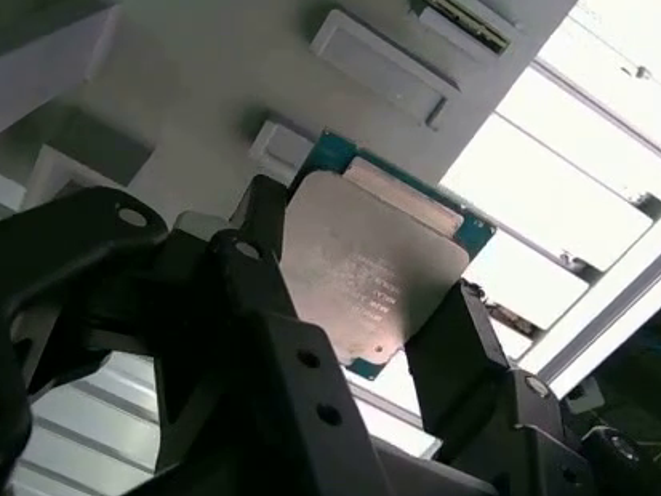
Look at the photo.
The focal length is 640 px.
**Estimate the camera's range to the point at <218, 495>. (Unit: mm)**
68 millimeters

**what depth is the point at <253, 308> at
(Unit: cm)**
9.3 centimeters

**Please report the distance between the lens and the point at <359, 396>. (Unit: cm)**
33.7 centimeters

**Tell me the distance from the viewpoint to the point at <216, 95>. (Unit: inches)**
10.0 inches

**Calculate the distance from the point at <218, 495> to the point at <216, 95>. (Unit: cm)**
20.9 centimeters

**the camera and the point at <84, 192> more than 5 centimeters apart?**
yes

